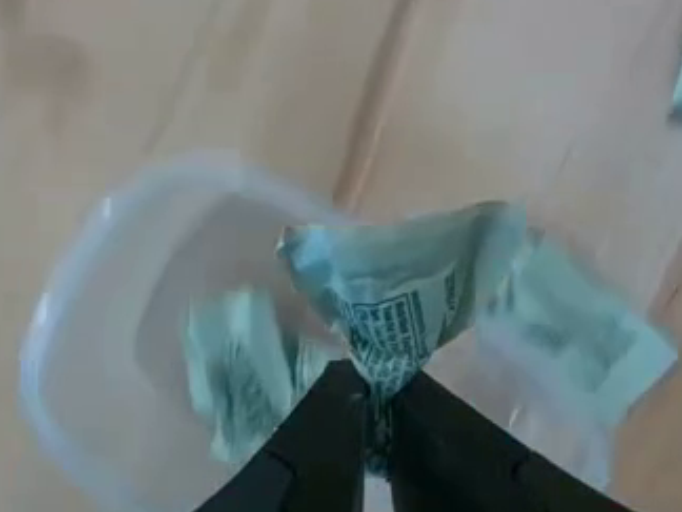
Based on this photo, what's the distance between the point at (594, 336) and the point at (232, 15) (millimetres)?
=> 142 millimetres.
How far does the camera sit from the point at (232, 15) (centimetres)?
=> 19.7 centimetres.
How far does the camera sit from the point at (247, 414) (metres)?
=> 0.206 metres.
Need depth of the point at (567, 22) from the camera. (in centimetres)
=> 19.5 centimetres.
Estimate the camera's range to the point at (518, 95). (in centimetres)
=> 19.8 centimetres.
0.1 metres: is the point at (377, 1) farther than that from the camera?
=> Yes.
